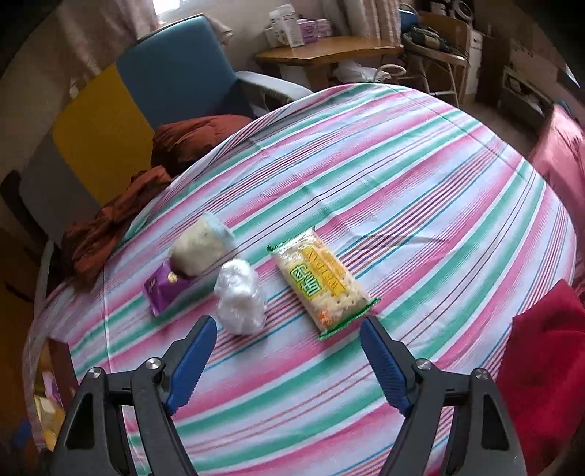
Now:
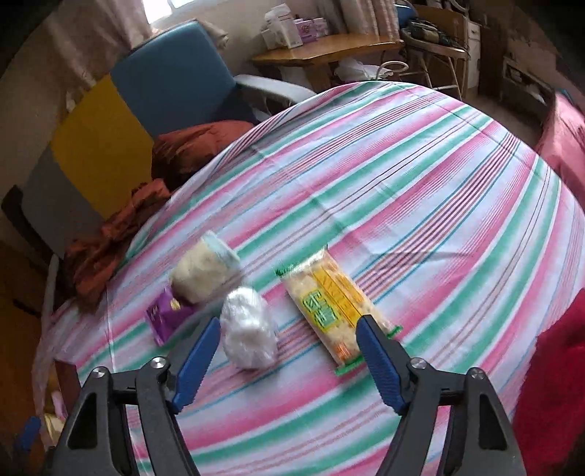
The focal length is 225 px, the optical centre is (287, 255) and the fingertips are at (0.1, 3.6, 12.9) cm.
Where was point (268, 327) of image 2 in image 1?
[258, 294]
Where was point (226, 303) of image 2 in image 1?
[221, 273]
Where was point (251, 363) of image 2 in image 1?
[241, 329]
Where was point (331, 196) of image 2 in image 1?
[320, 185]
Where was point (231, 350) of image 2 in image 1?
[223, 316]
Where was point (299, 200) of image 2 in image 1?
[291, 187]
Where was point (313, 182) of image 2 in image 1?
[305, 172]
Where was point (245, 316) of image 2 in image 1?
[238, 284]
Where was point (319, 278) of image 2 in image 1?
[306, 253]
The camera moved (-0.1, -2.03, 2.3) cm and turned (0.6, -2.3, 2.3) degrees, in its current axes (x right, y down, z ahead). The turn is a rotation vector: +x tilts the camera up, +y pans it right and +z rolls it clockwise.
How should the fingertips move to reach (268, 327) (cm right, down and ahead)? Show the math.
Match in image 1: (258, 294)
Lens distortion: small
Without the rotation = (258, 294) rotated by (-0.6, 2.3, -2.3) degrees = (269, 297)
Parallax in y = 297 − 327 = -30 px
Pixels from centre = 297 − 255 = 42 px
Depth = (focal length × move down − pixels from centre × move ahead) ÷ parallax = (225 × (-2.03) − 42 × 2.3) ÷ (-30) = (-456.75 − 96.6) ÷ (-30) = -553.35 ÷ (-30) = 18.4 cm
Right of the camera ≈ -1.6 cm
Down from the camera ≈ 6.1 cm
From the fingertips = (right, down, depth) − fingertips = (-1.6, 6.1, 18.4) − (0.1, 3.6, 12.9) = (-1.7, 2.5, 5.5) cm
Would the fingertips close on that exact spot? no
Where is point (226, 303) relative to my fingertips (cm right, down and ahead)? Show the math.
Match in image 1: (221, 273)
Lens distortion: too large to triangulate
Depth by eye ≈ 18.5 cm
Right of the camera ≈ -5.2 cm
Down from the camera ≈ 4.1 cm
From the fingertips = (right, down, depth) − fingertips = (-5.2, 4.1, 18.5) − (0.1, 3.6, 12.9) = (-5.3, 0.5, 5.6) cm
Would the fingertips close on that exact spot? no
